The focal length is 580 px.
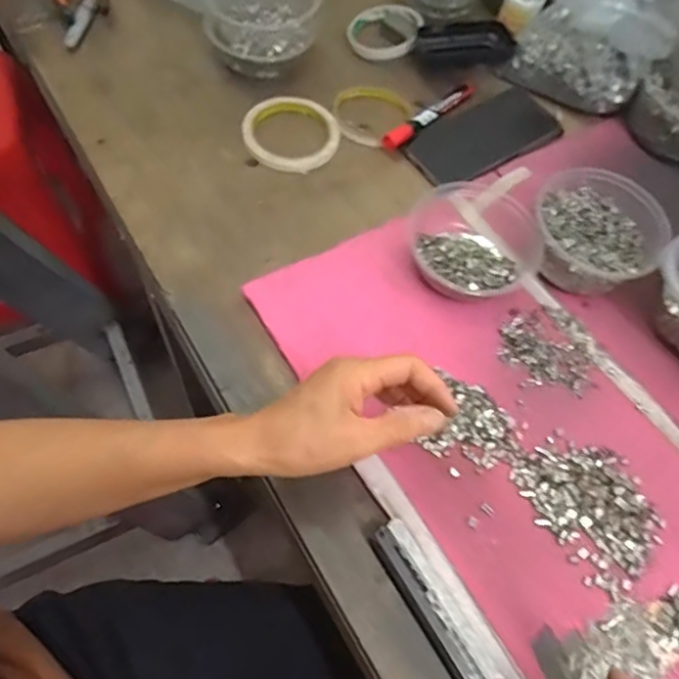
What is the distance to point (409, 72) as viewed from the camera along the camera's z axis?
2.151 ft

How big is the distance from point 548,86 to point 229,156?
1.154 feet

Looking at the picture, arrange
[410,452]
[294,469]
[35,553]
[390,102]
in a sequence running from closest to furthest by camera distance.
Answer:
[294,469], [410,452], [390,102], [35,553]

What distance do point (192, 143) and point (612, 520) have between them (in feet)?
1.63

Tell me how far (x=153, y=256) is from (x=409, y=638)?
36.6cm

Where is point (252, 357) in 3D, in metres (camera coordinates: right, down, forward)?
(-0.071, 0.015, 0.473)

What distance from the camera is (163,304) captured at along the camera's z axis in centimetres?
48.9

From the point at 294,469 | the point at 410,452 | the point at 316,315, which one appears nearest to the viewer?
the point at 294,469

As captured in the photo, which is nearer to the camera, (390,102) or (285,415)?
(285,415)

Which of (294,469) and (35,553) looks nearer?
(294,469)

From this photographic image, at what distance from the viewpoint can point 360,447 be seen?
1.124 feet

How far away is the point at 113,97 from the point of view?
0.59 meters

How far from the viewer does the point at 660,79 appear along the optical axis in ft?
1.93

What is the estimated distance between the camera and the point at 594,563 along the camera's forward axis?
40.6 centimetres

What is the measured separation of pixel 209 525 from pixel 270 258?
27.24 inches

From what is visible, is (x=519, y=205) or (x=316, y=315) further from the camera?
(x=519, y=205)

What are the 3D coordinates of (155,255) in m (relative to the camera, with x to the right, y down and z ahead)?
(-0.163, -0.074, 0.511)

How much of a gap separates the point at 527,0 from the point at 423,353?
1.419 ft

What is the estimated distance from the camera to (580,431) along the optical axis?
454 mm

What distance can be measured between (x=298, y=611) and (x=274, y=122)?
0.50 metres

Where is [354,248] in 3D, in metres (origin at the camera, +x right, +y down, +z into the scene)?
(0.013, -0.080, 0.513)

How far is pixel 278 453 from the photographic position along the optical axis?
0.34 m

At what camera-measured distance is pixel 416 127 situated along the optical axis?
59.7cm
